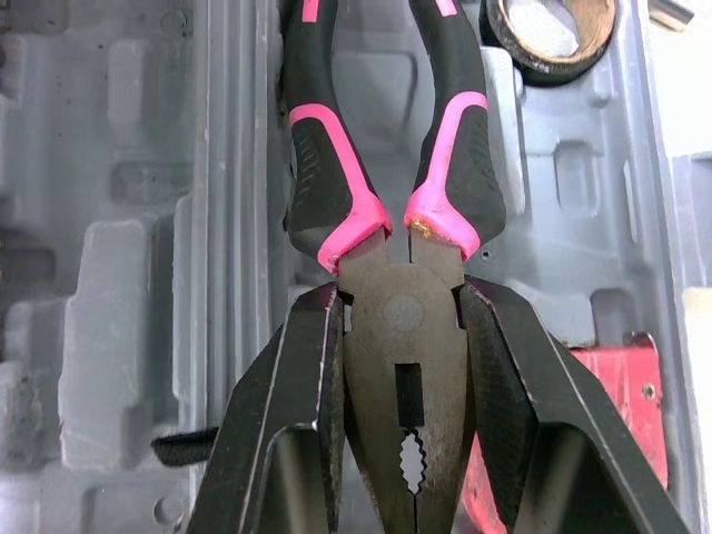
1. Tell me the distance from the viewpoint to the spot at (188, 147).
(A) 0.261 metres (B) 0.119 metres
B
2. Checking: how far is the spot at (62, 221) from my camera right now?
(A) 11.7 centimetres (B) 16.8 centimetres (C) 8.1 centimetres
A
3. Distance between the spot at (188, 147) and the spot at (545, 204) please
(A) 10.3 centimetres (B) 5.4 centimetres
A
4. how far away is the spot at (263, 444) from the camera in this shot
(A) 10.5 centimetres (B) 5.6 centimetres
B
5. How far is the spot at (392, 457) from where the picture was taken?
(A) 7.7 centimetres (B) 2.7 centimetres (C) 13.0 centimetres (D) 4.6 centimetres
A
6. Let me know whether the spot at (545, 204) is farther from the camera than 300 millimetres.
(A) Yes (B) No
B
